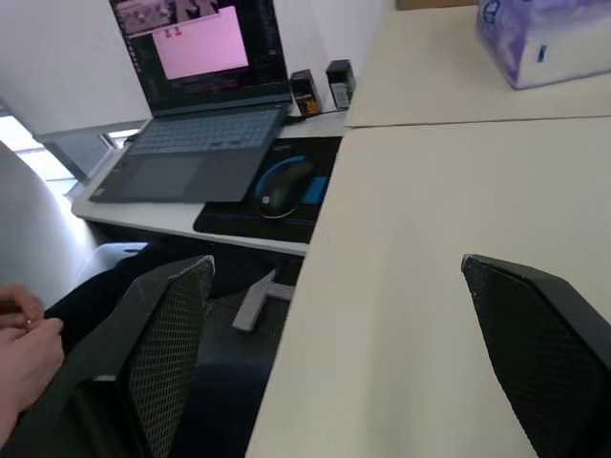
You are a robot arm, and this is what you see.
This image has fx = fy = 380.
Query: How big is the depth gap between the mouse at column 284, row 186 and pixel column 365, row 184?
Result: The depth offset of the mouse at column 284, row 186 relative to pixel column 365, row 184 is 19.2 cm.
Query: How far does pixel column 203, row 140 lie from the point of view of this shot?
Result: The camera's distance to pixel column 203, row 140 comes out to 70.4 cm.
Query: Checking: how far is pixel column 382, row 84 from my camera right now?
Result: The camera sees pixel column 382, row 84 at a depth of 40.5 cm.
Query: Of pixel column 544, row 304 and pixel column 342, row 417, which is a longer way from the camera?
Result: Between pixel column 342, row 417 and pixel column 544, row 304, the one that lies farther from the camera is pixel column 342, row 417.
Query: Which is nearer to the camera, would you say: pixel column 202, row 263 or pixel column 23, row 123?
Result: Between pixel column 23, row 123 and pixel column 202, row 263, the nearer to the camera turns out to be pixel column 202, row 263.
